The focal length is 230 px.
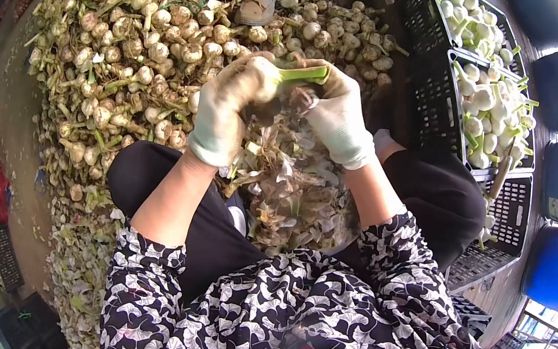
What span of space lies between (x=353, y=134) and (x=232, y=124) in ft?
0.411

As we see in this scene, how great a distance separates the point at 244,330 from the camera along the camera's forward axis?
173mm

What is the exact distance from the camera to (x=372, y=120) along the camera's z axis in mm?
594

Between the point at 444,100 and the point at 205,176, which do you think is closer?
the point at 205,176

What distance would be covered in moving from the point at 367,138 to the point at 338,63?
47.0 cm

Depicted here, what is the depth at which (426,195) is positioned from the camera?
0.330m

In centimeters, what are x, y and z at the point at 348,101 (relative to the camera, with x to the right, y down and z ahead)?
(7.2, -7.7, 22.1)

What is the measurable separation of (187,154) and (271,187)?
363 millimetres

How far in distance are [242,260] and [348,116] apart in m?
0.280

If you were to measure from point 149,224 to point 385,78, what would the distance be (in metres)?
0.657

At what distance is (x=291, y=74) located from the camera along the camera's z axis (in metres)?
0.224

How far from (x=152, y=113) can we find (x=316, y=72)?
51.4 cm

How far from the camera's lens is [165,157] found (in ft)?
0.953

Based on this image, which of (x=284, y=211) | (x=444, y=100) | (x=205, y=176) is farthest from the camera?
(x=284, y=211)

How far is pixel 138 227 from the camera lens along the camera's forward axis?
238mm

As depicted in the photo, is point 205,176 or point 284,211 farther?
point 284,211

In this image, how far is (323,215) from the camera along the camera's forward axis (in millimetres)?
596

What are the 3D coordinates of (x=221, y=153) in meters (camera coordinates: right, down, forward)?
(-0.062, -0.023, 0.236)

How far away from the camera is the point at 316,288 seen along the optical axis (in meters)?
0.251

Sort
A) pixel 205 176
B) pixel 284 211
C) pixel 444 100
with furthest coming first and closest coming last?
1. pixel 284 211
2. pixel 444 100
3. pixel 205 176

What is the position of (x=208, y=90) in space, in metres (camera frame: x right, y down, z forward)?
(-0.074, -0.086, 0.218)

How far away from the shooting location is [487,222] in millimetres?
527
